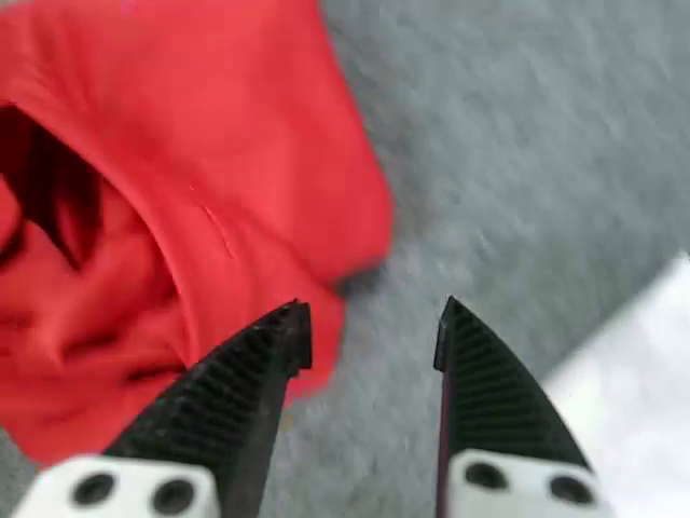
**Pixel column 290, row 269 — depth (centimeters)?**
Pixel column 290, row 269 lies at roughly 22.2 cm from the camera.

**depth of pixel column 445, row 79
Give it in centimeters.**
Along the camera's viewing axis, pixel column 445, row 79 is 22.6 cm out.

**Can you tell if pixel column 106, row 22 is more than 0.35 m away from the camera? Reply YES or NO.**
NO

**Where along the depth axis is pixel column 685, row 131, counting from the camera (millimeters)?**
Pixel column 685, row 131 appears at a camera distance of 237 mm.

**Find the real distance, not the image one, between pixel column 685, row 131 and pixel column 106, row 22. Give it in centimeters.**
The straight-line distance between pixel column 685, row 131 and pixel column 106, row 22 is 27.0 cm.

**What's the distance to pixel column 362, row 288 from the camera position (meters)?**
The range from the camera to pixel column 362, row 288 is 0.246 m.

